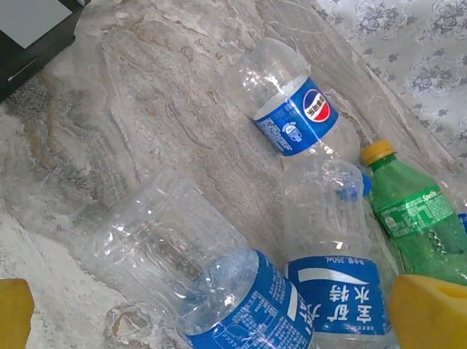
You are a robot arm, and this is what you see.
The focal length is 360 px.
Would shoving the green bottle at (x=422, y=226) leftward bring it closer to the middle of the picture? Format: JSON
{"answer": "yes"}

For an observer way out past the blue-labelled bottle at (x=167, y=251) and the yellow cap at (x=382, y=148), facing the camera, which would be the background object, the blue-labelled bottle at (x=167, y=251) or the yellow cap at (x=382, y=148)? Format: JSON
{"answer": "the blue-labelled bottle"}

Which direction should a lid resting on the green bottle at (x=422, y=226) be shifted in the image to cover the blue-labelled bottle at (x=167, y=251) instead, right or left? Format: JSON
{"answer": "left"}

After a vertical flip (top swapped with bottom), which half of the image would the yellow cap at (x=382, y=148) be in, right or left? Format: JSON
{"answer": "right"}

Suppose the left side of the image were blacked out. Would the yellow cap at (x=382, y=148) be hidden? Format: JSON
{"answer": "no"}

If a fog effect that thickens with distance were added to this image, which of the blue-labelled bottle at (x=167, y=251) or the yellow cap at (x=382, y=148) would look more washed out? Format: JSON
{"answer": "the yellow cap"}

